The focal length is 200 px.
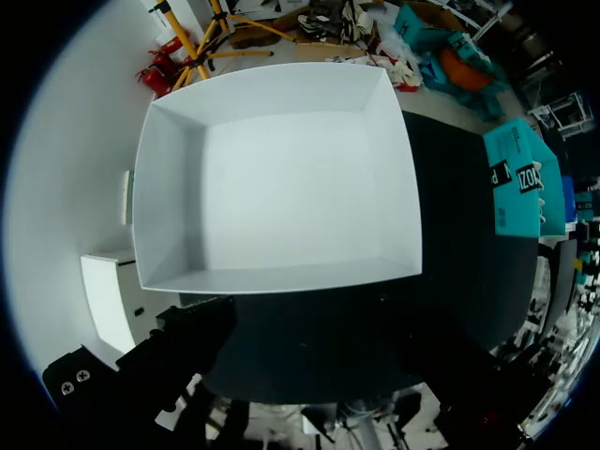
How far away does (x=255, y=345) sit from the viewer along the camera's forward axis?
1.139 ft

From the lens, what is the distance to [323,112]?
1.114 ft

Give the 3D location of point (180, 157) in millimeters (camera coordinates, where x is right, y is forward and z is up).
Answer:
(-248, 319, 146)

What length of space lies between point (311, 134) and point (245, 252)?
25.0cm

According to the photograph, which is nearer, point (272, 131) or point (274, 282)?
point (274, 282)

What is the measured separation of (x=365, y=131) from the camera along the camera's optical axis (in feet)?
1.119

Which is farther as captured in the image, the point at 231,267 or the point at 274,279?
the point at 231,267

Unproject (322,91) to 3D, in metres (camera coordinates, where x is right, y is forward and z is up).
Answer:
(0.030, 0.272, 0.232)

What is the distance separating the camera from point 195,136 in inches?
13.33

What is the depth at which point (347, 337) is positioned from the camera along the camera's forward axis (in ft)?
1.140

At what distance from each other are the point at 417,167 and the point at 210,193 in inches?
16.30

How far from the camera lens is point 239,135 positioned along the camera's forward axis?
1.112 feet

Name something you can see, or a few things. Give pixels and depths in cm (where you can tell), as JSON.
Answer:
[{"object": "white box", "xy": [271, 177], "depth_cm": 34.1}, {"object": "teal shoebox", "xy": [525, 183]}]

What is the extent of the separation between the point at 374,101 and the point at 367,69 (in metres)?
0.068

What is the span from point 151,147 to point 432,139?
0.552 meters

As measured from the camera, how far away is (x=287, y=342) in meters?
0.347

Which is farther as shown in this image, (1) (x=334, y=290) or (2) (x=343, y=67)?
(1) (x=334, y=290)

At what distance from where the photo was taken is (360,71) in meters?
0.214
